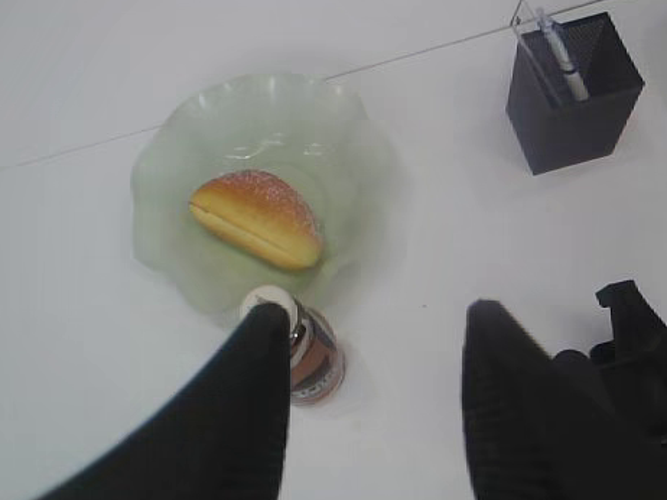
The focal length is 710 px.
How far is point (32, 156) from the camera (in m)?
0.67
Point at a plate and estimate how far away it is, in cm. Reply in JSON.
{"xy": [188, 168], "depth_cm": 61.2}
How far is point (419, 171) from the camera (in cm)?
62.4
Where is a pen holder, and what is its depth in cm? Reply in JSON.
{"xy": [572, 138], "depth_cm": 56.4}
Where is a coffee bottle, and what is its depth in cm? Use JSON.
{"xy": [303, 351], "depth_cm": 44.3}
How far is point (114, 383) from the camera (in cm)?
56.4
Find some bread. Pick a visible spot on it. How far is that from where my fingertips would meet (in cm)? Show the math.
Where the fingertips would meet: at (375, 353), depth ≈ 12.0 cm
Bread: at (256, 218), depth ≈ 54.8 cm
Ahead = object depth - fingertip depth = 54.8 - 12.0 = 42.8 cm
Right of the fingertips ≈ -8.4 cm
Down from the fingertips ≈ 0.9 cm
Total distance = √(ahead² + right² + down²) = √(42.8² + (-8.4)² + 0.9²) = 43.6 cm
